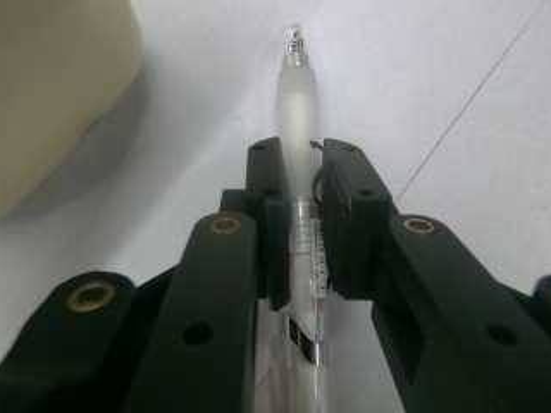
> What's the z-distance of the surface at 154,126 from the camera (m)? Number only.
0.113
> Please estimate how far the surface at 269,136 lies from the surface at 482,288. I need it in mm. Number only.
70
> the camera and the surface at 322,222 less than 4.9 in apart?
yep
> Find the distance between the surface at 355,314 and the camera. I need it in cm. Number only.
10.5
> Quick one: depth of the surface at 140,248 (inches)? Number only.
4.2
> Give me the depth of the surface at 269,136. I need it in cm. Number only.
11.1
